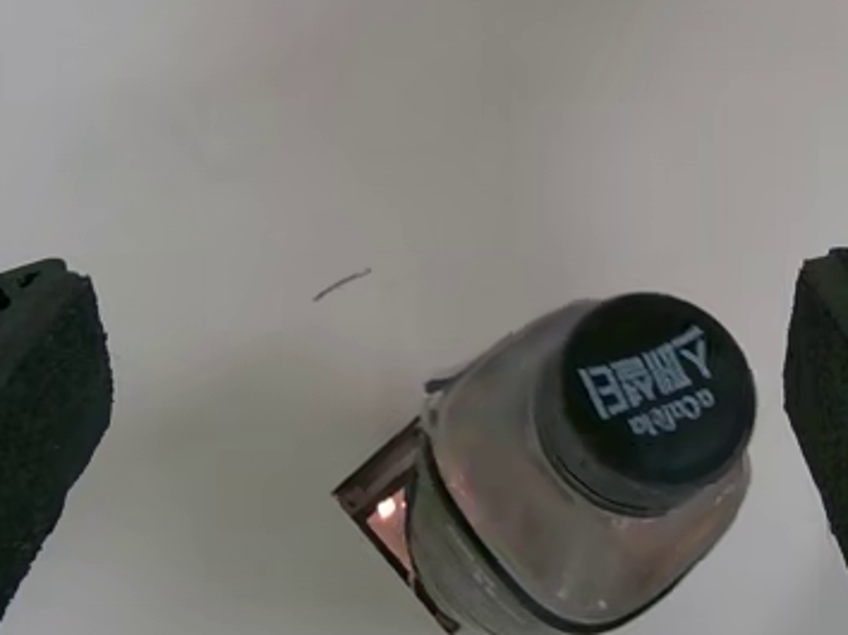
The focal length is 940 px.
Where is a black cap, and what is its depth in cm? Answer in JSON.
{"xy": [647, 420], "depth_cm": 16.6}
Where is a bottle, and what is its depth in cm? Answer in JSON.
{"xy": [585, 473], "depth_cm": 16.7}
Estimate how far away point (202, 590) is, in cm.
28.8
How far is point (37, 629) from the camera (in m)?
0.27
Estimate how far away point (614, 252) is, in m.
0.37
